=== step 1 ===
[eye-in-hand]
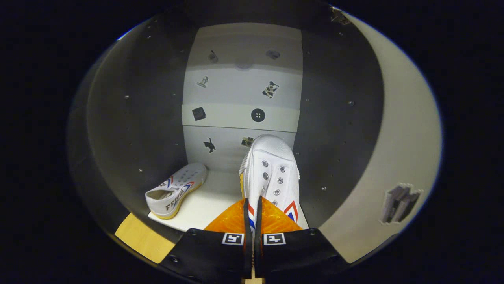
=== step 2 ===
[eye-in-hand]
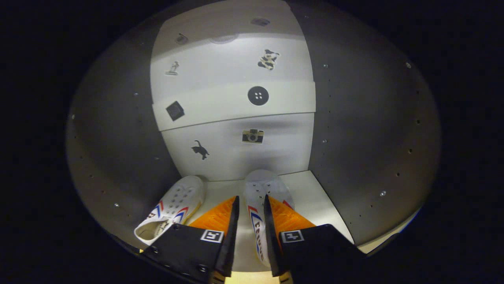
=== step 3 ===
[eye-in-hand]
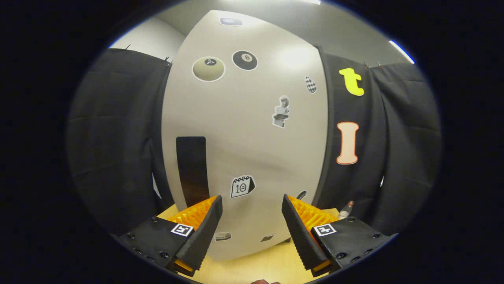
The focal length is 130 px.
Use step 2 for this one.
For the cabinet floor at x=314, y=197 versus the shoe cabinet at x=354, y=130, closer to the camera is the shoe cabinet.
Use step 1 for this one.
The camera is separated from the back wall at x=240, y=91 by 14.0 in.
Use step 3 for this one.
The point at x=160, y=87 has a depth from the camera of 25.1 in.
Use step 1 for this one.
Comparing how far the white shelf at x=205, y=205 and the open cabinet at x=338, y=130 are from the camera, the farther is the white shelf.
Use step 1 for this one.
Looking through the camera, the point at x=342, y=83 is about 5.9 in away.
